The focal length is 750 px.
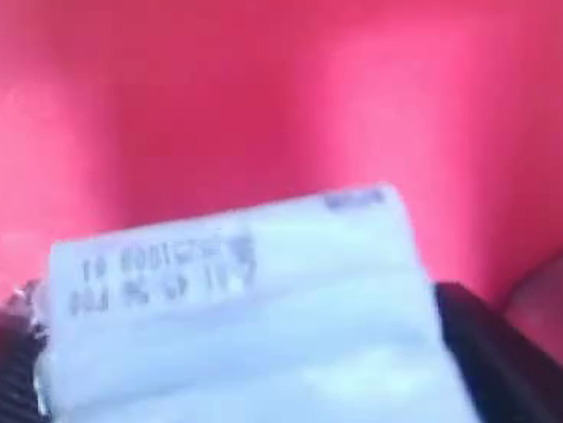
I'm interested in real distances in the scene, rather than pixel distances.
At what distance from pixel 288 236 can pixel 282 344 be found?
0.01 metres

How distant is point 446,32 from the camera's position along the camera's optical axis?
14.4cm

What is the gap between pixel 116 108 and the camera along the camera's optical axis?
0.14m

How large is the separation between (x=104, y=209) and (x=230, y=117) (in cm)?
3.2

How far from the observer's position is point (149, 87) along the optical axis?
0.464 ft

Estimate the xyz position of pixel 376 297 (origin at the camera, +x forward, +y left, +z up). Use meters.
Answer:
(0.089, -0.011, -0.010)

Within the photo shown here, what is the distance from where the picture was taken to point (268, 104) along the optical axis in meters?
0.15

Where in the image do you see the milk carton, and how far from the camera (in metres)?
(232,295), 0.089 metres

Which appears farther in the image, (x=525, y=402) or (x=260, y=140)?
(x=260, y=140)

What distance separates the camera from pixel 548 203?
16.3cm

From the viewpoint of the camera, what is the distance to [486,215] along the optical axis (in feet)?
0.53

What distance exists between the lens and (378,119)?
0.15 metres

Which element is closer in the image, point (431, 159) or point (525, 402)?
point (525, 402)

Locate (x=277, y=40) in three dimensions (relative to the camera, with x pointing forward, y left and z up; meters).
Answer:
(0.141, 0.001, 0.033)

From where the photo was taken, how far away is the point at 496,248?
16.5cm

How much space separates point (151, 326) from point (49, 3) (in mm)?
73

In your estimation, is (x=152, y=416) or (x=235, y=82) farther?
(x=235, y=82)

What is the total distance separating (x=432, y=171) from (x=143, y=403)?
0.298 feet
